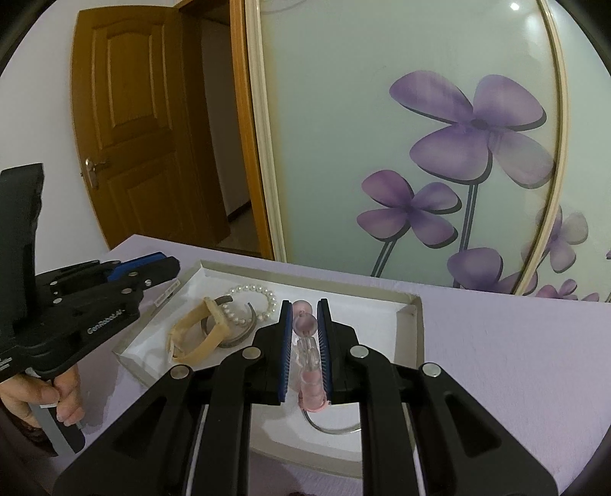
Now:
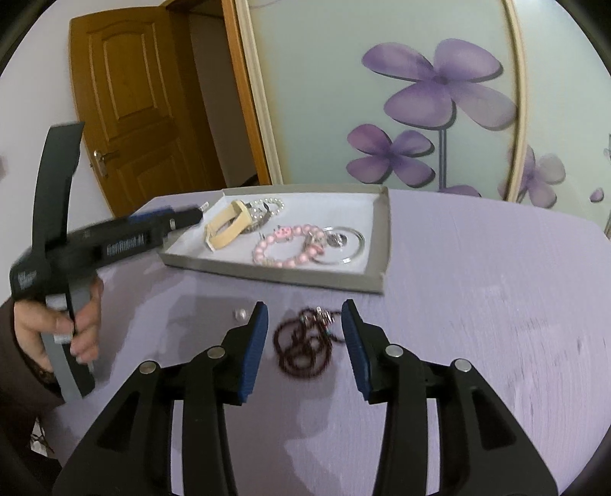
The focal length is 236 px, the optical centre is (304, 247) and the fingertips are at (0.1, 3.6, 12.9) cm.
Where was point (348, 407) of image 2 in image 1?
out of view
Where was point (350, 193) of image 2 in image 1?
[367, 298]
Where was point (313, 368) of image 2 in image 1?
out of view
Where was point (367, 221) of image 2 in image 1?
[389, 337]
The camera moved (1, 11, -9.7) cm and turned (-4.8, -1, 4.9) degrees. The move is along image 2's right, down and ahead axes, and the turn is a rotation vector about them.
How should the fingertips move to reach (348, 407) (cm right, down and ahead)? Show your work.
Match in image 1: out of view, so can't triangulate
Depth ≈ 13.4 cm
Right of the camera ≈ 3.0 cm
Down from the camera ≈ 11.0 cm
From the fingertips = (right, down, depth) − fingertips = (3.0, 11.0, 13.4) − (0.1, 3.6, 12.9) = (2.9, 7.4, 0.5) cm
Between the fingers? no
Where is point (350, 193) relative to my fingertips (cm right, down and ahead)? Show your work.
Match in image 1: (367, 298)
Lens distortion: small
Corrected for the turn = (367, 298) rotated by (4.8, 1, -4.9) degrees = (374, 272)
Shift in y = 272 − 193 = 79 px
Pixels from centre = 272 − 247 = 25 px
Depth = (focal length × move down − pixels from centre × move ahead) / shift = (236 × 11 − 25 × (-9.7)) / 79 = (2596 − (-242.5)) / 79 = 2838.5 / 79 = 35.9 cm
Right of the camera ≈ 7.1 cm
Down from the camera ≈ -8.5 cm
From the fingertips = (right, down, depth) − fingertips = (7.1, -8.5, 35.9) − (0.1, 3.6, 12.9) = (7.0, -12.1, 23.0) cm
Between the fingers? no
